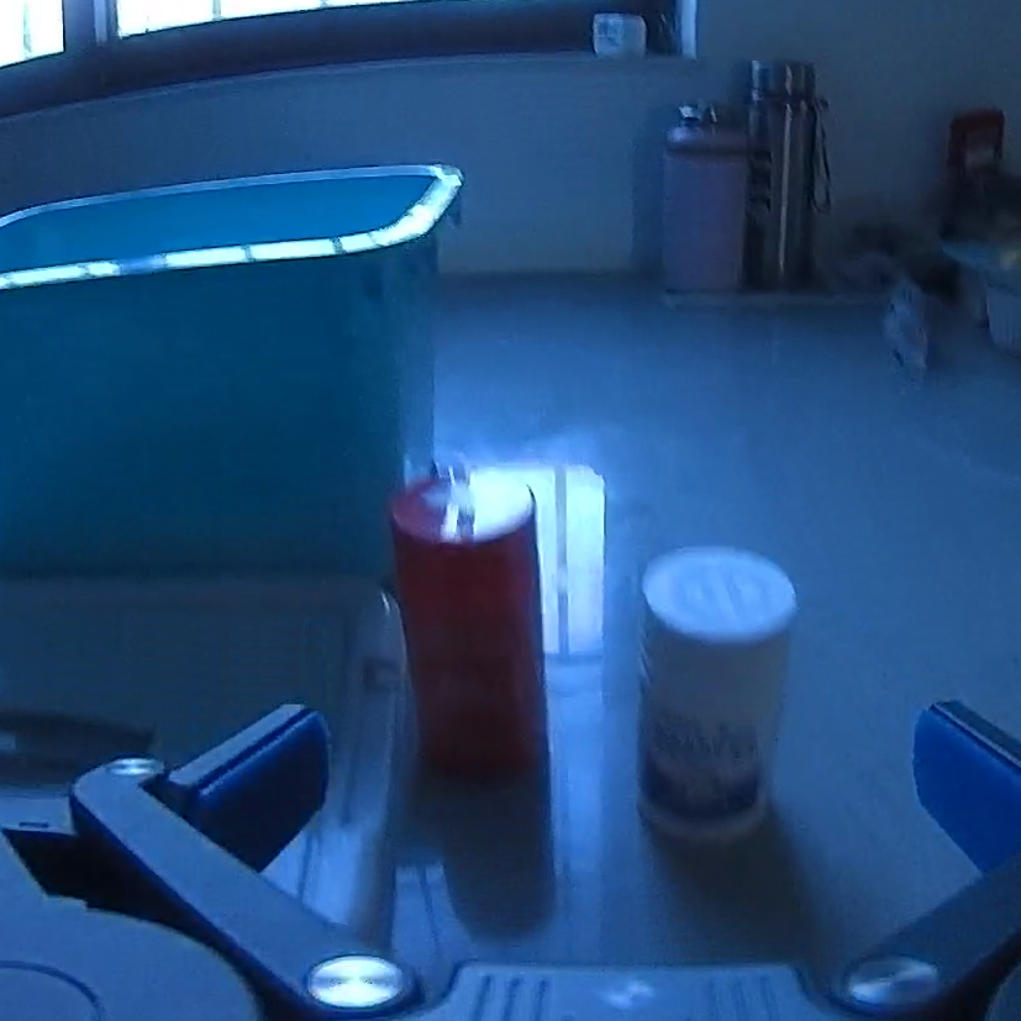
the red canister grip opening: 1.8 inches
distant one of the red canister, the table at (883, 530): the table
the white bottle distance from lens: 10.6 inches
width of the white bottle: 1.7 inches
